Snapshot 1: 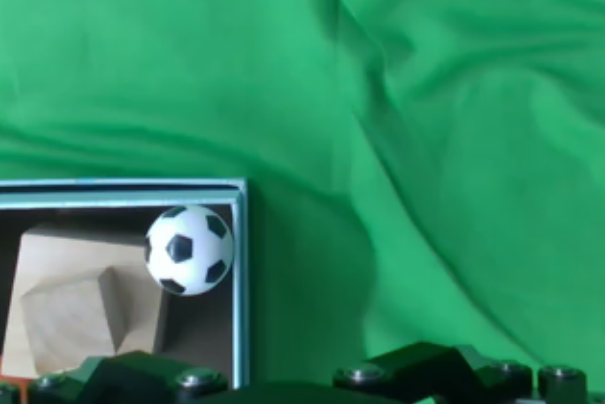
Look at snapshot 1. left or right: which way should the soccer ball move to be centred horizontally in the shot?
Right
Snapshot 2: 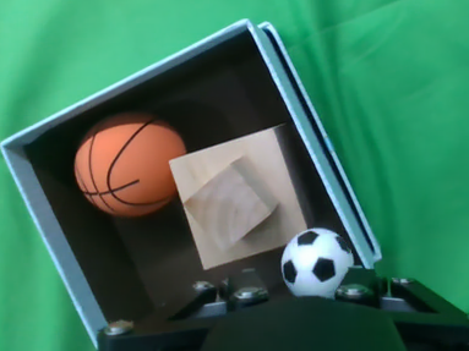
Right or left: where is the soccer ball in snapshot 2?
Right
